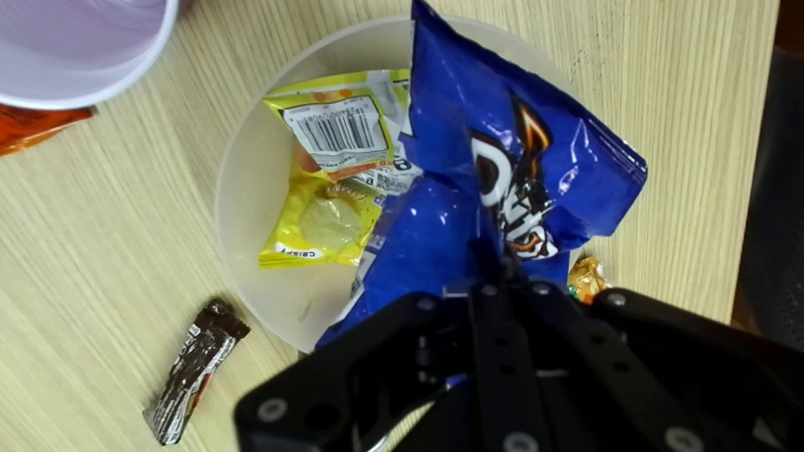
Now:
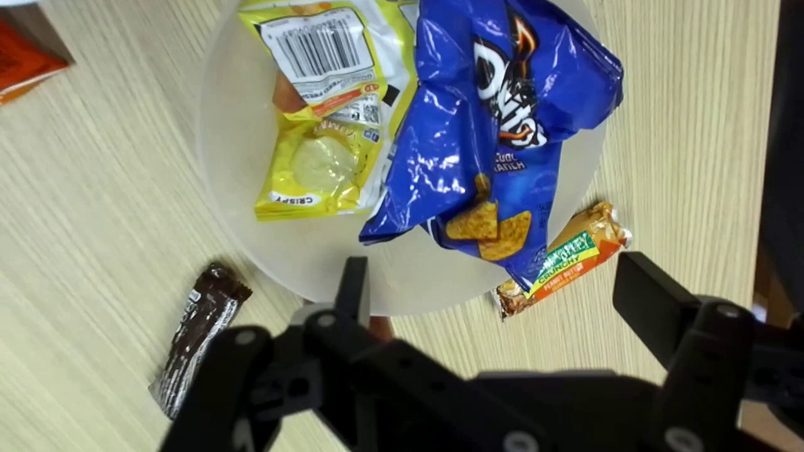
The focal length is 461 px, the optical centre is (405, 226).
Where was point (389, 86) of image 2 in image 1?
[403, 161]
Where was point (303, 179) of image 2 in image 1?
[309, 234]
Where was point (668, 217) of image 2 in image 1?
[651, 272]
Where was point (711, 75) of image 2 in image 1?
[698, 147]
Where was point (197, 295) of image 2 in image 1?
[197, 330]
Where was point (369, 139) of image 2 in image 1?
[378, 205]
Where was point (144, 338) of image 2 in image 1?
[141, 366]
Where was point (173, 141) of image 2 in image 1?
[185, 186]
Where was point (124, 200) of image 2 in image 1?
[134, 238]
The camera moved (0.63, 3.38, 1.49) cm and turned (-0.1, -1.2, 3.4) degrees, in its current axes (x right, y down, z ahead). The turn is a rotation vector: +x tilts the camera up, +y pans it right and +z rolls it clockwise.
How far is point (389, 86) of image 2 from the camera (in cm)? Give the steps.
In image 1: (403, 161)
Lens distortion: small
Corrected for the turn = (403, 161) rotated by (0.1, 1.2, -3.4) degrees = (409, 160)
Shift in y = 160 − 86 = 74 px
Pixels from centre = 160 − 226 = -66 px
Depth = (focal length × move down − pixels from centre × move ahead) ÷ shift = (461 × 3.38 − (-66) × 1.49) ÷ 74 = (1558.18 − (-98.34)) ÷ 74 = 1656.52 ÷ 74 = 22.4 cm
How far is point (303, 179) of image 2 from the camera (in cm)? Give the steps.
In image 1: (309, 234)
Lens distortion: small
Corrected for the turn = (309, 234) rotated by (0.1, 1.2, -3.4) degrees = (320, 239)
Shift in y = 239 − 179 = 60 px
Pixels from centre = 239 − 226 = 13 px
Depth = (focal length × move down − pixels from centre × move ahead) ÷ shift = (461 × 3.38 − 13 × 1.49) ÷ 60 = (1558.18 − 19.37) ÷ 60 = 1538.81 ÷ 60 = 25.6 cm
